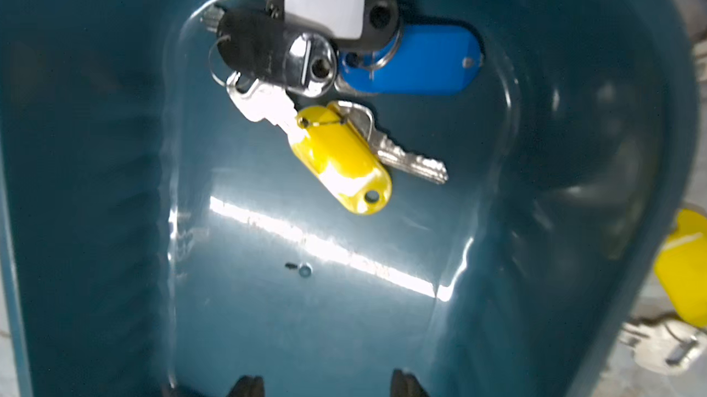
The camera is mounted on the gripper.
> which object is farther from the fingertips, the yellow tag at (696, 271) or the yellow-tagged key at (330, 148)? just the name please. Return JSON.
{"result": "yellow tag"}
> In image coordinates, must the blue tag at (436, 61) move up or down to reach the yellow tag at (696, 271)? Return JSON.
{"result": "down"}
> If the yellow tag at (696, 271) were picked up and set down at the blue tag at (436, 61), which way would it have moved across the image: left or right? Return JSON.
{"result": "left"}
